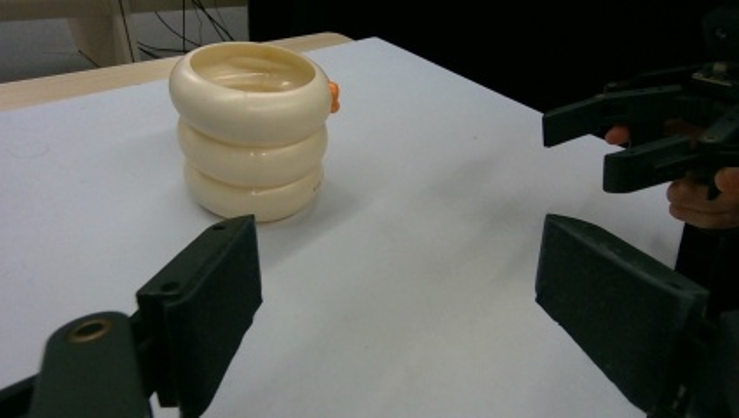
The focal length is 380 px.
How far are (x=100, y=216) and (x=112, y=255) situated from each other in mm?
39

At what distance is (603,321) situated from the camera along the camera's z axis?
75mm

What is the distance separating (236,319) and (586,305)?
0.243ft

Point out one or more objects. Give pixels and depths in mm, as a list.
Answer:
- container (250,129): 219 mm

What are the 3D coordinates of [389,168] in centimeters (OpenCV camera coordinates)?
(1.9, -4.0, 36.8)

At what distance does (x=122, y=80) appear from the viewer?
0.435m

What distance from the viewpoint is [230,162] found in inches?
9.27

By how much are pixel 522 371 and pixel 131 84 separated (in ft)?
1.596

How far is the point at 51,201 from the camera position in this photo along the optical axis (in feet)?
0.849

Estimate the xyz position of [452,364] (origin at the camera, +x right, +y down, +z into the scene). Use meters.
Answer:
(0.049, 0.093, 0.225)

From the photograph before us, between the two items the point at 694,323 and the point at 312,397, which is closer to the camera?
the point at 694,323

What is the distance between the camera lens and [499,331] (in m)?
0.249

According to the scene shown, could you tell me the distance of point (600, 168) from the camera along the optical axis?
1.476 feet

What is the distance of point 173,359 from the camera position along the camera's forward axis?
0.214ft

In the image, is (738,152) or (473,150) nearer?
(738,152)

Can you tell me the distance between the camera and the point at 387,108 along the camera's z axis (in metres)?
0.461

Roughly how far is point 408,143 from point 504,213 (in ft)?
0.416

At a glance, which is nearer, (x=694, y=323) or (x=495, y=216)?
(x=694, y=323)
